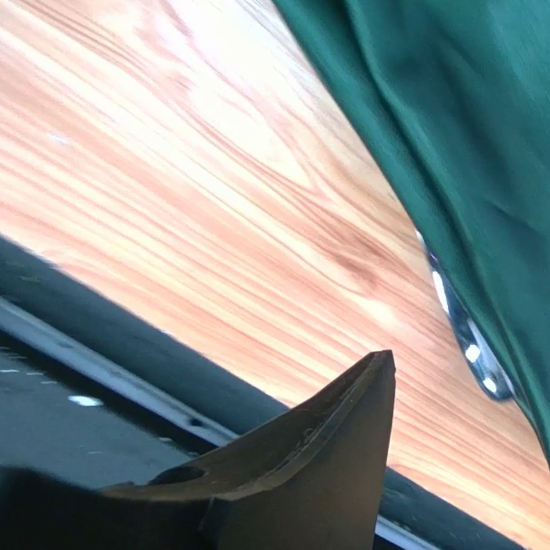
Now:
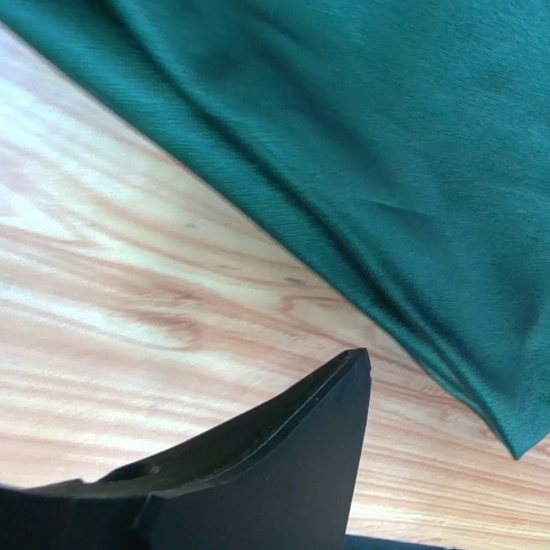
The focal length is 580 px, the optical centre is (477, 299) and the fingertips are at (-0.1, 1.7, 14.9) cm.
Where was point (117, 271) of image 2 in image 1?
[332, 220]
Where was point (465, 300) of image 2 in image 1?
[546, 314]
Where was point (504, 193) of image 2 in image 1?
out of view
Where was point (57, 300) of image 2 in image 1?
[288, 232]
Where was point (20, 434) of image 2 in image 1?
[234, 326]
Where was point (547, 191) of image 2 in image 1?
out of view
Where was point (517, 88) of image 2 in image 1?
out of view
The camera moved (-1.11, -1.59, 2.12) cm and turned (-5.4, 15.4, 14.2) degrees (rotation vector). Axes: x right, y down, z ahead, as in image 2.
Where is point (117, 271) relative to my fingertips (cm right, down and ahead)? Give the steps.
Same point in image 1: (332, 220)
Lens distortion: small
Without the rotation = (332, 220) rotated by (5.4, -15.4, -14.2) degrees = (122, 215)
Parallax in y = 215 - 271 = -56 px
Pixels from centre = 215 - 299 = -84 px
Depth = (focal length * move down - pixels from centre * move ahead) / parallax = (580 * (-1.59) - (-84) * 2.12) / (-56) = (-922.2 - (-178.08)) / (-56) = -744.12 / (-56) = 13.3 cm
Right of the camera: about -8.4 cm
Down from the camera: about -0.6 cm
From the fingertips = (right, down, depth) - fingertips = (-8.4, -0.6, 13.3) - (-0.1, 1.7, 14.9) = (-8.3, -2.3, -1.6) cm
If I closed now, would that point be between the fingertips? no
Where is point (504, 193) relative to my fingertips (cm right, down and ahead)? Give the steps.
Same point in image 1: out of view, so can't triangulate
Depth: about 16.2 cm
Right of the camera = (x - centre x) * depth / focal length = (504 - 477) * 16.2 / 580 = 0.8 cm
Down from the camera = (y - centre y) * depth / focal length = (193 - 299) * 16.2 / 580 = -3.0 cm
From the fingertips = (right, down, depth) - fingertips = (0.8, -3.0, 16.2) - (-0.1, 1.7, 14.9) = (0.9, -4.7, 1.3) cm
If I closed now, would that point be between the fingertips? no
